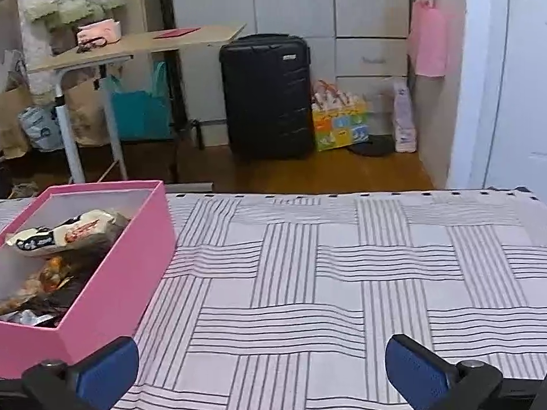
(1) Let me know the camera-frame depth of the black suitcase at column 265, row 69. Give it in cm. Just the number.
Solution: 158.9
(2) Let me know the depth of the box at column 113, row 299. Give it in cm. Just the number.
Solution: 42.7
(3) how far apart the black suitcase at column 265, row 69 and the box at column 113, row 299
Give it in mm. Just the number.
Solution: 1400
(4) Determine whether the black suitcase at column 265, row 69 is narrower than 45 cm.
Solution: yes
